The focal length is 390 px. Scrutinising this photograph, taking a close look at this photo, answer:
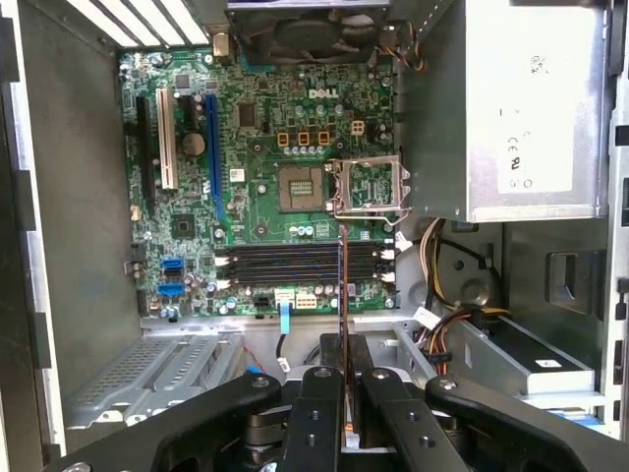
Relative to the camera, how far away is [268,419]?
10.3 centimetres

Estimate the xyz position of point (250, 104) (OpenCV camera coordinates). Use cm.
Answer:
(-5.8, -12.2, 34.7)

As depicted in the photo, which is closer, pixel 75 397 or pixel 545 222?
pixel 75 397

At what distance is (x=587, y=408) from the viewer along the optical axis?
0.756ft

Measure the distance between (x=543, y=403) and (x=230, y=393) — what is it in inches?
8.19

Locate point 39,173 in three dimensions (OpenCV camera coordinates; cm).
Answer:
(-17.6, -4.3, 24.5)

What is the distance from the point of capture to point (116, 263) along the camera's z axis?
334mm

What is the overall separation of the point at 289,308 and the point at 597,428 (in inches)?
9.32

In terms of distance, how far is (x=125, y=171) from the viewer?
0.355 metres

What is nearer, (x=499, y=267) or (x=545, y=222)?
(x=545, y=222)

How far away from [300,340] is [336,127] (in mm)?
209

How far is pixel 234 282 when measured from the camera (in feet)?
1.179

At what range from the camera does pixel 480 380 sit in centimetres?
29.6

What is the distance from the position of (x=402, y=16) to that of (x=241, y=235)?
0.723 feet

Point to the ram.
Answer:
(343, 285)

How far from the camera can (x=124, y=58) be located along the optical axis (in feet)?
1.124

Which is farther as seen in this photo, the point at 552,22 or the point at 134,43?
the point at 134,43

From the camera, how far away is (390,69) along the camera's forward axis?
348 millimetres
